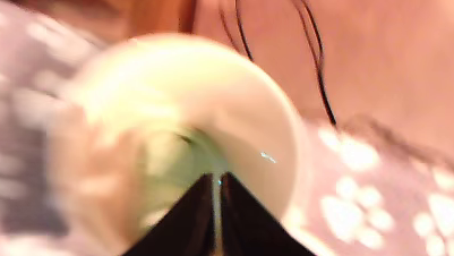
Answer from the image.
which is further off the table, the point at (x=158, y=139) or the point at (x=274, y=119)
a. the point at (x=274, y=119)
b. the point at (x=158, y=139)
a
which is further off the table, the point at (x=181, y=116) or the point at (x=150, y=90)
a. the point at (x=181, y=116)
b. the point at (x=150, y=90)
b
